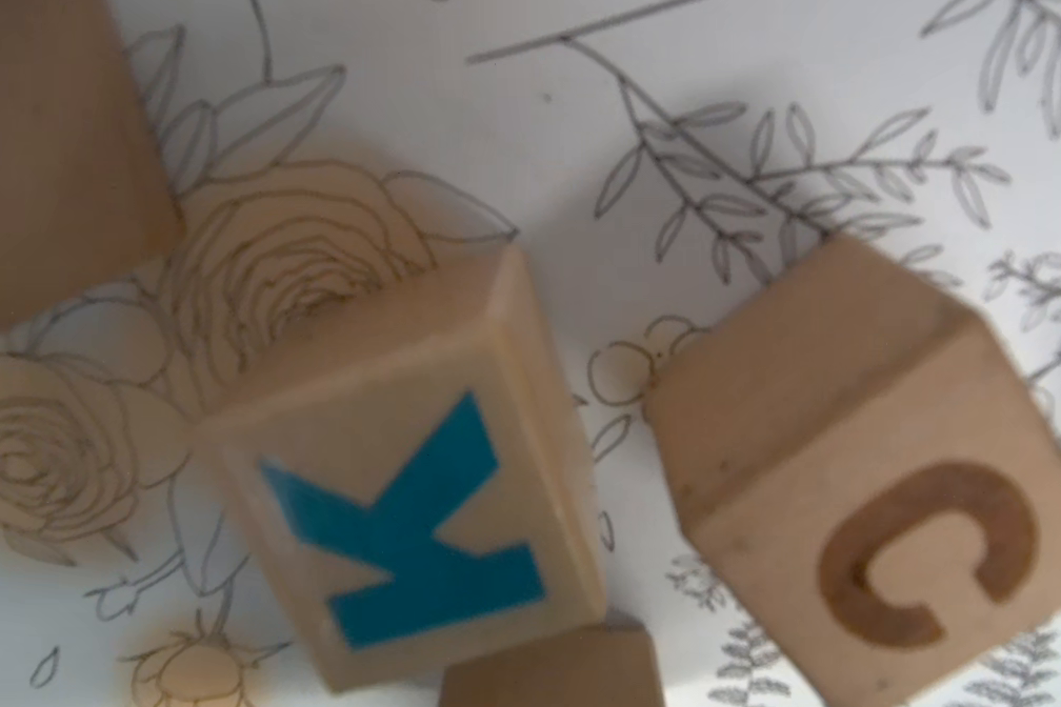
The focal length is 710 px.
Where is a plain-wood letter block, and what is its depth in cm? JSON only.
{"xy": [884, 501], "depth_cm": 6.1}
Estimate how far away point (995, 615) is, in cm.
6.5
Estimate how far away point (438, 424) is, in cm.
5.9
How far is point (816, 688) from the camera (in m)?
0.068
